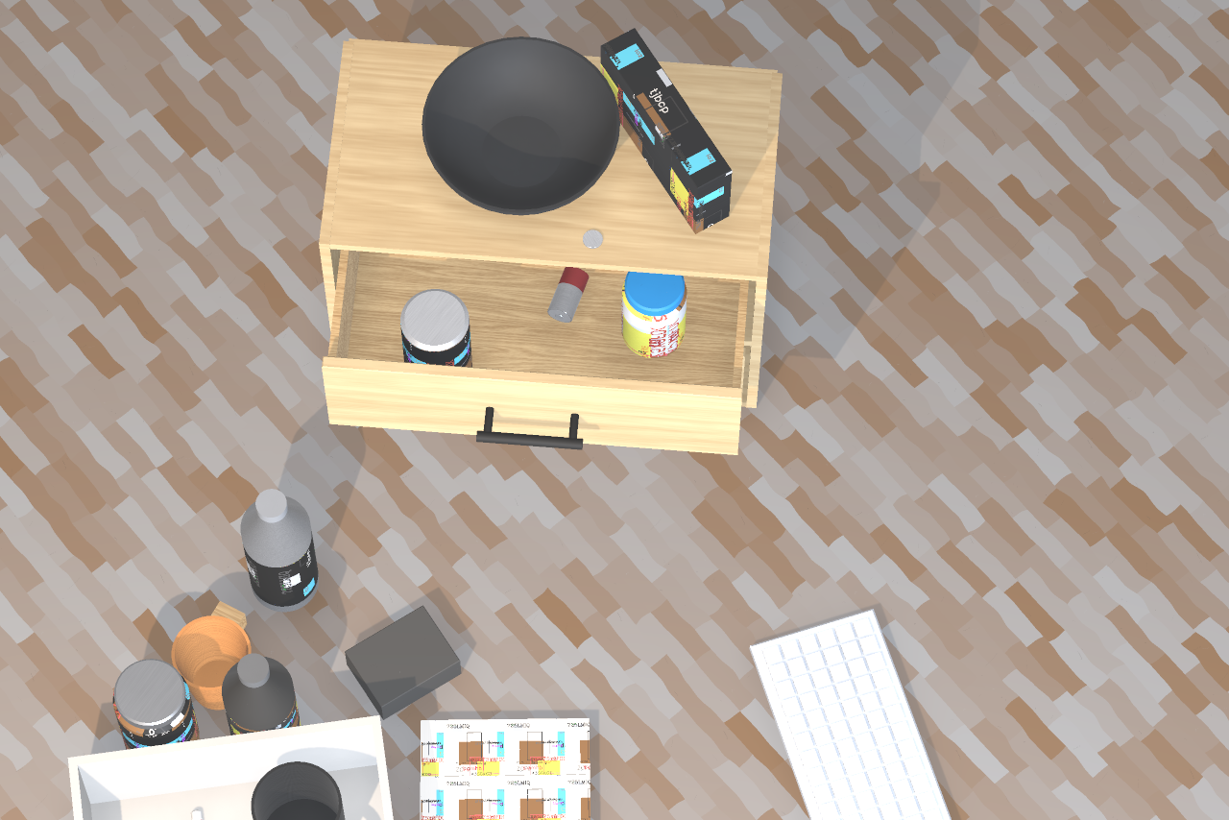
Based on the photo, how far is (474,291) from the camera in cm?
425.5

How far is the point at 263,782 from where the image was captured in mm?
4107

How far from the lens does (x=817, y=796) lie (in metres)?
4.196

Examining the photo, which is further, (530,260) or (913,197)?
(913,197)

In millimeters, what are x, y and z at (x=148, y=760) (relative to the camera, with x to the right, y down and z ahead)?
(-447, 337, 4117)

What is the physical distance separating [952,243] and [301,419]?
2.298 feet

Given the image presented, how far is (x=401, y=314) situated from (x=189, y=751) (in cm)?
46.5

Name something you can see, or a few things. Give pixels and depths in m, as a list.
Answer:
- can [436,329]: 4.103 m
- bottle [279,551]: 4.156 m

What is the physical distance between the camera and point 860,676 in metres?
4.250

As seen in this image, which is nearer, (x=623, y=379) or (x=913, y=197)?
(x=623, y=379)

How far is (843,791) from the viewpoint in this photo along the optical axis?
419.8cm

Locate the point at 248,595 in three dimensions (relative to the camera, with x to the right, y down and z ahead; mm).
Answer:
(-367, 186, 4297)

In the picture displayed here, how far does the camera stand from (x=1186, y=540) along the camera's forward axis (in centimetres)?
432.6

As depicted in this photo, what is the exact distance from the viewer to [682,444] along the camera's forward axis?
4.172 m

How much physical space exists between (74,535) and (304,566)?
0.872 ft

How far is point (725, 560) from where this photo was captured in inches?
169.87

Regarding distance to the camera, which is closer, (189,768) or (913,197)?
(189,768)

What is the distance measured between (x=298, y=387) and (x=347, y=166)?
1.079 feet
